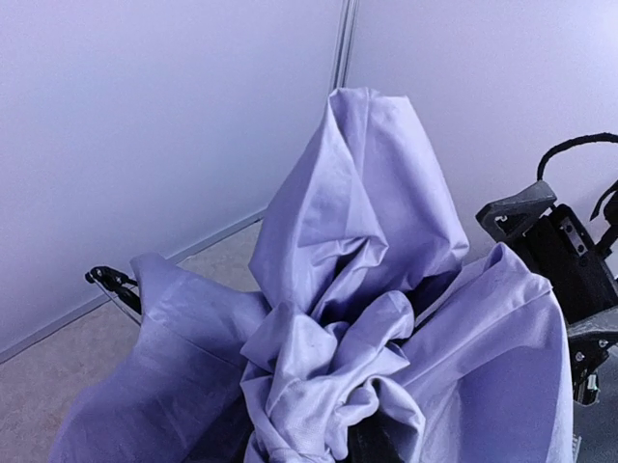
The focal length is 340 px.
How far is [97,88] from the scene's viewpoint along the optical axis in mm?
397

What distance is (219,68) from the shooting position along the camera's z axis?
55.0cm

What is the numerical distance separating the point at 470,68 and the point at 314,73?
360mm

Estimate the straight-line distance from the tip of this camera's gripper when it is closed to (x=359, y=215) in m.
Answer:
0.057

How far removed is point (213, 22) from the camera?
1.600 ft

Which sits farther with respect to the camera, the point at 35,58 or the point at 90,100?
the point at 90,100

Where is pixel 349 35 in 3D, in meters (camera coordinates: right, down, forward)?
(0.097, -0.489, 0.747)

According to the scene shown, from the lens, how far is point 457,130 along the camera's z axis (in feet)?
2.285

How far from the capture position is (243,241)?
0.733m

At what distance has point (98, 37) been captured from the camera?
1.169 ft

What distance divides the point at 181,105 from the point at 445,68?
55.0cm

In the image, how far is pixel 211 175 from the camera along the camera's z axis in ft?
2.180

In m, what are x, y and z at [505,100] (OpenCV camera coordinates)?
(0.407, -0.274, 0.594)

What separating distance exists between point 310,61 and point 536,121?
51.4 centimetres

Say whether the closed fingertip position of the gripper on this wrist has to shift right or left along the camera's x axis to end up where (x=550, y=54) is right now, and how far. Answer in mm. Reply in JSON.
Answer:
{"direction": "right", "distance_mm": 471}

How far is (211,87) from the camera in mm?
558

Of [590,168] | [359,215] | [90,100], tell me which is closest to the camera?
[359,215]

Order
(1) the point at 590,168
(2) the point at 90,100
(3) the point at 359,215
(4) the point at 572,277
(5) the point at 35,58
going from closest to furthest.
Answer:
(3) the point at 359,215
(4) the point at 572,277
(5) the point at 35,58
(2) the point at 90,100
(1) the point at 590,168

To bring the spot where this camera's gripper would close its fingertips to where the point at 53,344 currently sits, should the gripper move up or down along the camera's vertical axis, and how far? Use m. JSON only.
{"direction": "down", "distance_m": 0.141}

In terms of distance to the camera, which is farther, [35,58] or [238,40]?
[238,40]

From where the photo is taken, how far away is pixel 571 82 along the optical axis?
1.588 feet

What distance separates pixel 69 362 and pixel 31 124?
0.368 metres

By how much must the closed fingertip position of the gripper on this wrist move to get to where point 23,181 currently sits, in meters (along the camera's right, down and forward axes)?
(-0.412, -0.123, 0.270)

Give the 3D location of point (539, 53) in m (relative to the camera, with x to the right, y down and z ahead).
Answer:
(0.453, -0.353, 0.502)

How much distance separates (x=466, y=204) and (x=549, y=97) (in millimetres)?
321

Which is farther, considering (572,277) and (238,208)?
(238,208)

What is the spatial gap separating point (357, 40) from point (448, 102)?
0.906 ft
